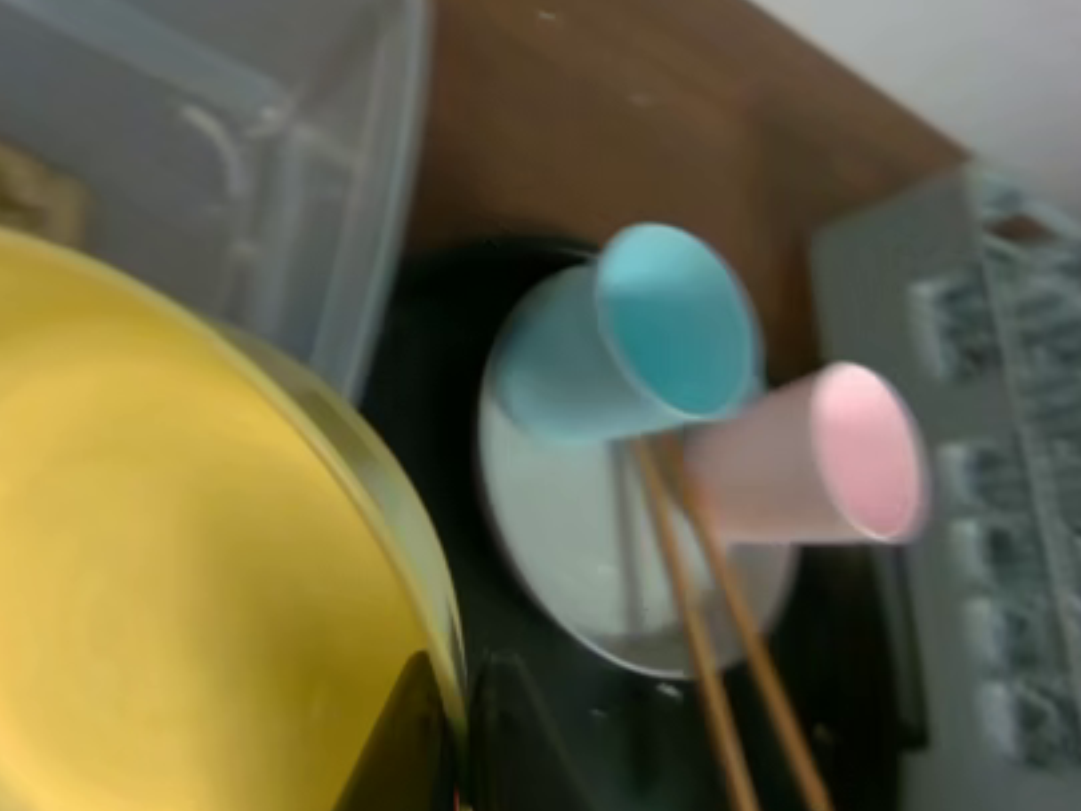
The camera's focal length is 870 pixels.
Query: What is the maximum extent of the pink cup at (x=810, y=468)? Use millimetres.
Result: I make the pink cup at (x=810, y=468) about 101 mm.
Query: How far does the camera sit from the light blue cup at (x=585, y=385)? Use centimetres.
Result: About 31.5 cm from the camera.
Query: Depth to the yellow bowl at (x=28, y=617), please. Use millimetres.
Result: Close to 137 mm.
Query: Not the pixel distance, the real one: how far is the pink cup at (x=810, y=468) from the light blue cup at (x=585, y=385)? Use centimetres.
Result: approx 10.2 cm
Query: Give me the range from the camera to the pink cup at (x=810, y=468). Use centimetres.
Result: Approximately 34.3 cm.
